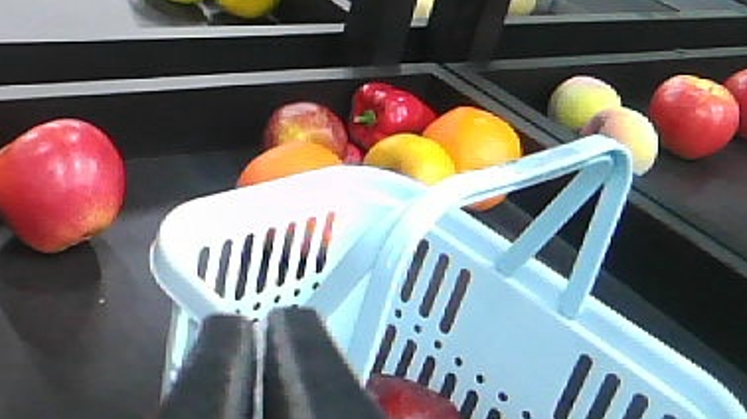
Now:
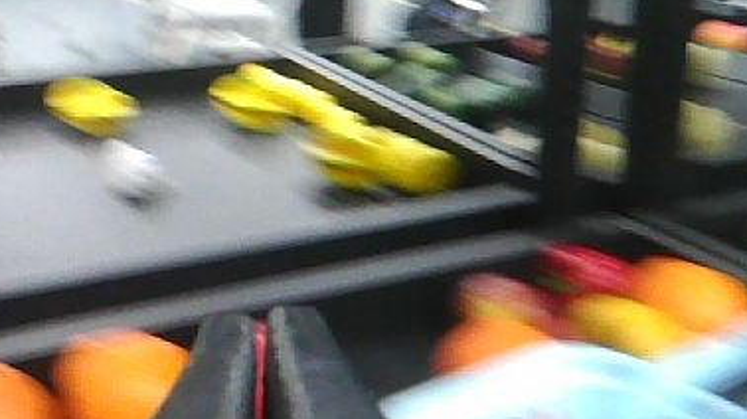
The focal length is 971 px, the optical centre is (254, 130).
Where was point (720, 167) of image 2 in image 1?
[528, 30]
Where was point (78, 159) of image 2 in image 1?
out of view
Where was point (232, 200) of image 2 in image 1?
out of view
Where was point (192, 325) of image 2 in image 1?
out of view
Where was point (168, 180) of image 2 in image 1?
out of view
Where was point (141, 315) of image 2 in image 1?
out of view
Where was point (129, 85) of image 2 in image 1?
out of view
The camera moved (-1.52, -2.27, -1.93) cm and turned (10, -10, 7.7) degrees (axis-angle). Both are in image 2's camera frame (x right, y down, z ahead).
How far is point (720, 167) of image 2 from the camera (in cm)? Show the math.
Match in image 1: (528, 30)
Lens distortion: small
With the camera's turn undone = (528, 30) rotated by (-10, 10, -7.7) degrees = (714, 149)
Parallax in y = 149 − 167 = -18 px
Pixels from centre = 149 − 130 = 19 px
Depth = (focal length × move down − pixels from centre × move ahead) / parallax = (971 × (-2.27) − 19 × (-1.93)) / (-18) = (-2204.17 − (-36.67)) / (-18) = -2167.5 / (-18) = 120.4 cm
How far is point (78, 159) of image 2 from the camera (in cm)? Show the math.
Match in image 1: out of view, so can't triangulate
Estimated depth ≈ 136.5 cm
